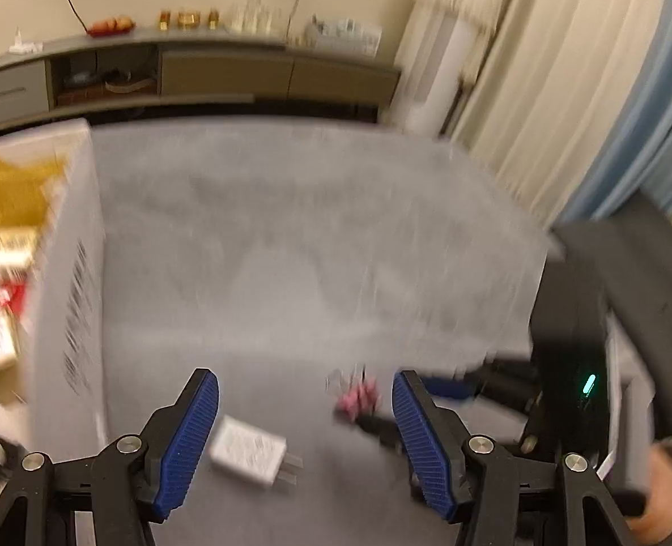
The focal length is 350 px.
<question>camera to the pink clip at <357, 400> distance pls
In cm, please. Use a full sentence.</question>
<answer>The estimated depth of the pink clip at <357, 400> from the camera is 25.0cm.</answer>
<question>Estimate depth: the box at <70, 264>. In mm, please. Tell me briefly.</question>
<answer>From the lens, the box at <70, 264> is about 162mm away.</answer>
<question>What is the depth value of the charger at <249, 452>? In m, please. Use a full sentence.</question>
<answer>The distance from the camera to the charger at <249, 452> is 0.188m.</answer>
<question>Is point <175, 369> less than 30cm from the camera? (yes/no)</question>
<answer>Yes</answer>
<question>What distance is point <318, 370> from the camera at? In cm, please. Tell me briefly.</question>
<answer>The range from the camera to point <318, 370> is 26.6cm.</answer>
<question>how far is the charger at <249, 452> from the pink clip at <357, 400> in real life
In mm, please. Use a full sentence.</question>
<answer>In the real scene, the pink clip at <357, 400> and the charger at <249, 452> are separated by 94mm, point to point.</answer>
